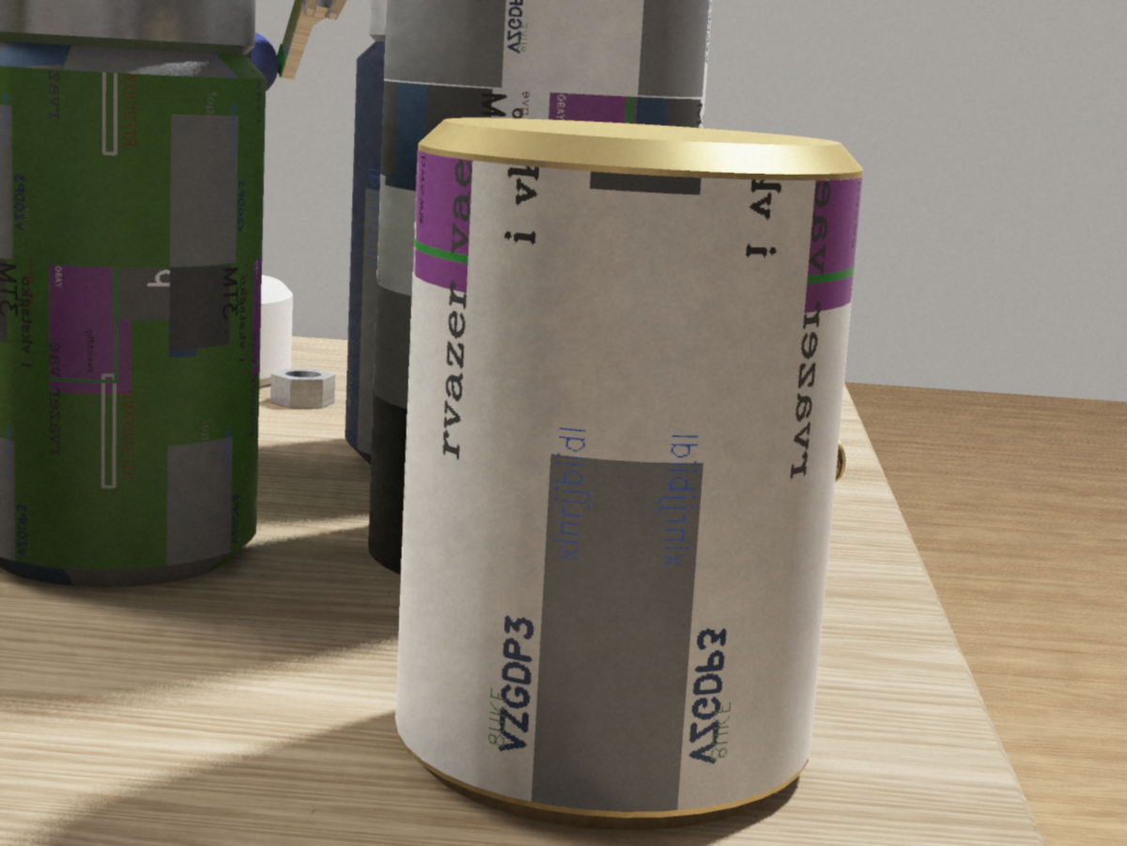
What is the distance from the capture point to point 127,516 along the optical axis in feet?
1.246

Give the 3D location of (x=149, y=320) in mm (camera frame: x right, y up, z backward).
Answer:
(-89, 22, -373)

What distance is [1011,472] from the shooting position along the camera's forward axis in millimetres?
3843

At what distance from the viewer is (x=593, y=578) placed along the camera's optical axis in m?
0.267

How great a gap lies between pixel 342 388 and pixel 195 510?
0.245 meters

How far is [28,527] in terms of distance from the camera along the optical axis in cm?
38.0

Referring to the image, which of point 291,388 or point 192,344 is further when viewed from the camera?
point 291,388

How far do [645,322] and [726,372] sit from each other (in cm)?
1.5

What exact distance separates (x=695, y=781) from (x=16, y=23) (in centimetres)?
21.3

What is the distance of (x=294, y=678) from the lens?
33.9 centimetres

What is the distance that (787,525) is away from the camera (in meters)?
0.276

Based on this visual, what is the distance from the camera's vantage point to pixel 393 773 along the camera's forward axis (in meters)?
0.297

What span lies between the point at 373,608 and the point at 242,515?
42 mm

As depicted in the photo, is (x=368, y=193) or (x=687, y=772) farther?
(x=368, y=193)

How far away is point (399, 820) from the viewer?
27.9cm

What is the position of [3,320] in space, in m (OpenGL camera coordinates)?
(-0.121, 0.022, -0.374)

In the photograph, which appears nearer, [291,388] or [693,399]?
[693,399]
